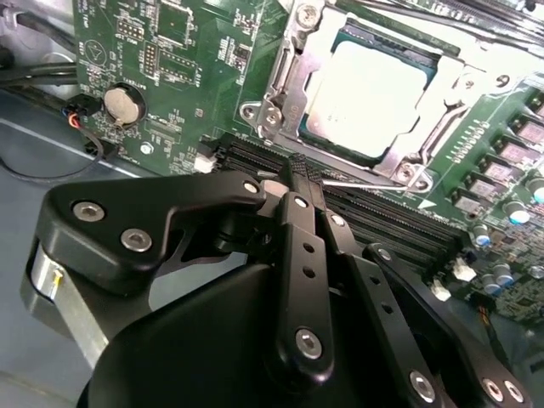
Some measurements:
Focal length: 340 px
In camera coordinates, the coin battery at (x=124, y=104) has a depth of 18 cm.
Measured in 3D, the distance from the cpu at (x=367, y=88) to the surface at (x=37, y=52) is 19 cm.
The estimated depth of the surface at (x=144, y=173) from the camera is 21 cm.
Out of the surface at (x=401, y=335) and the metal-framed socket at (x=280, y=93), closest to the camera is the surface at (x=401, y=335).
